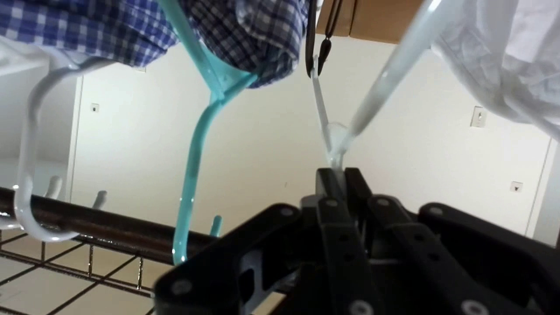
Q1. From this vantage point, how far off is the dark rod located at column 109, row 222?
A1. roughly 19 centimeters

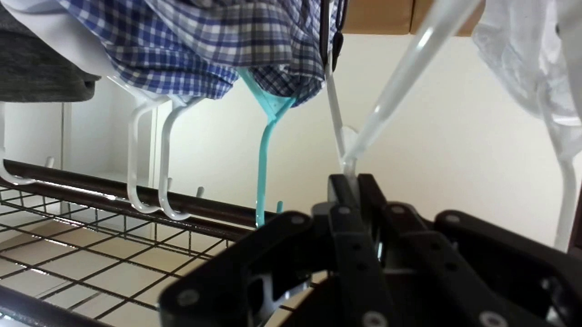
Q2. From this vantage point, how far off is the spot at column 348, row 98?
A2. roughly 192 centimeters

